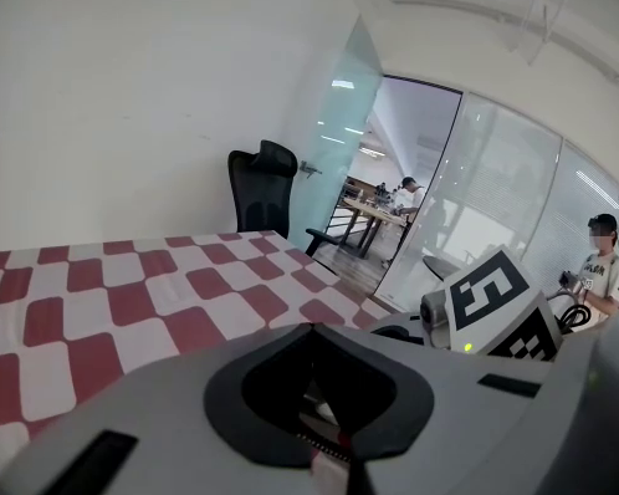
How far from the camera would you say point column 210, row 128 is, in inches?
Somewhere near 30.1 inches.
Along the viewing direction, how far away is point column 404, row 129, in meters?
I'd estimate 1.969 meters.
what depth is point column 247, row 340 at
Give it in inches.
The camera is 3.2 inches from point column 247, row 340.
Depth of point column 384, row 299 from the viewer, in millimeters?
Depth: 2091 millimeters.
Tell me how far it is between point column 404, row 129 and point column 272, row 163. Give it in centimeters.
It comes to 199.3 centimeters.
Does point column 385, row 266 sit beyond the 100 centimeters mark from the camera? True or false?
true
